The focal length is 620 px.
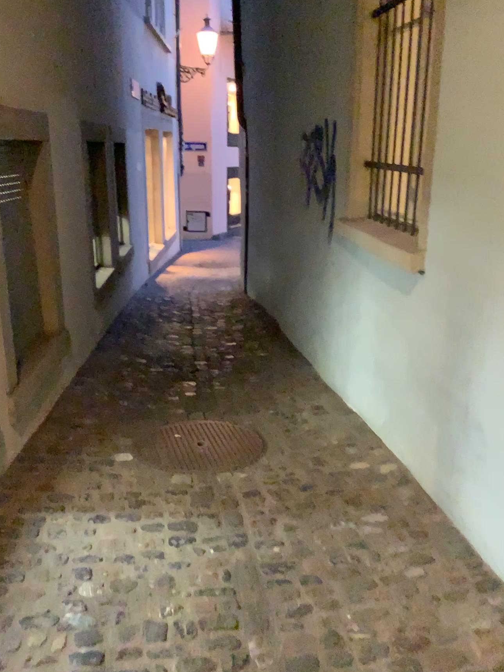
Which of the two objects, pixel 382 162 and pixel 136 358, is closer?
pixel 382 162

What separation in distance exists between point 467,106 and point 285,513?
173 cm

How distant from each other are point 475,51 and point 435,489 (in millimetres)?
1712

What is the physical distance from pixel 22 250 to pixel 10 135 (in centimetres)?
62

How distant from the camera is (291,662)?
1.80 meters

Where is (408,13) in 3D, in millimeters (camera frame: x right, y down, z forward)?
(780, -1609, 3089)

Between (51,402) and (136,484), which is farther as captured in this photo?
(51,402)

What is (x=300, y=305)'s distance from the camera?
4993mm

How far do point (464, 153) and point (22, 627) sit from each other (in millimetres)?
2174

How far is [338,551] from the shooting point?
7.65ft

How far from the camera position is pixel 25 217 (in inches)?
133

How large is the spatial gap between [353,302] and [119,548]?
2.07m

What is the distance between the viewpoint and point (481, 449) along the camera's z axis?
87.4 inches

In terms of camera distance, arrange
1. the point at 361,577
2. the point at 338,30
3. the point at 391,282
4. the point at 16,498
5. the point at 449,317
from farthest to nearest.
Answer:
the point at 338,30
the point at 391,282
the point at 16,498
the point at 449,317
the point at 361,577

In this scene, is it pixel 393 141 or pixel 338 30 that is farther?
pixel 338 30

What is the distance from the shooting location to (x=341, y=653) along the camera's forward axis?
183 cm

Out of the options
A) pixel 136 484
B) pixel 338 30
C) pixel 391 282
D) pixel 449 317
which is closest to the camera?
pixel 449 317

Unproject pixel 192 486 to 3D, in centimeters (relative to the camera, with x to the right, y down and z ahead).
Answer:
(-27, 69, 286)

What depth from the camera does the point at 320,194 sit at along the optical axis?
444 cm

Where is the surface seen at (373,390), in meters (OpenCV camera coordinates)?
(0.67, 0.30, 3.41)

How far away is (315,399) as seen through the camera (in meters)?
4.00

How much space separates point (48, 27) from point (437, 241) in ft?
8.83

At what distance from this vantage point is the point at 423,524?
2.47 meters
